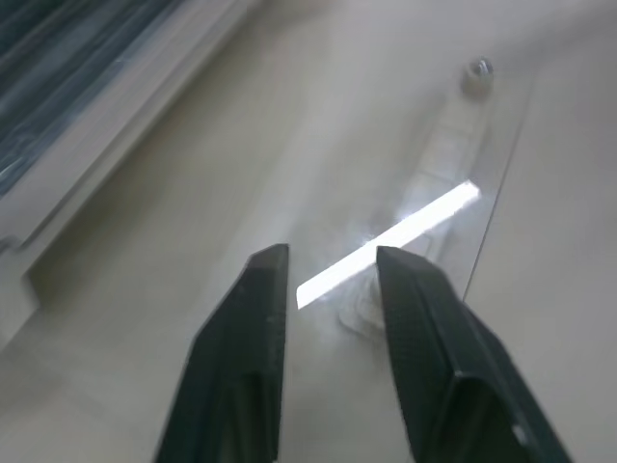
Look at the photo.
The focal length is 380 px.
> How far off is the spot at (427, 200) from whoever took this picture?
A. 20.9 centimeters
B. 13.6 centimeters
B. 13.6 centimeters
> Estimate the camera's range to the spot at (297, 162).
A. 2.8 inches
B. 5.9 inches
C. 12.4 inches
B. 5.9 inches
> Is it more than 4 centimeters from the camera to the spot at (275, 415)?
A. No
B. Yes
B. Yes
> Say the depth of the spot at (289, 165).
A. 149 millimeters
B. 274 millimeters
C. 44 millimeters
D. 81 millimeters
A. 149 millimeters
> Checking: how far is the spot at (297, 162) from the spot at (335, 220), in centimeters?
3.0 centimeters
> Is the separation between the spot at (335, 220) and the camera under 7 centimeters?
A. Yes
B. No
B. No
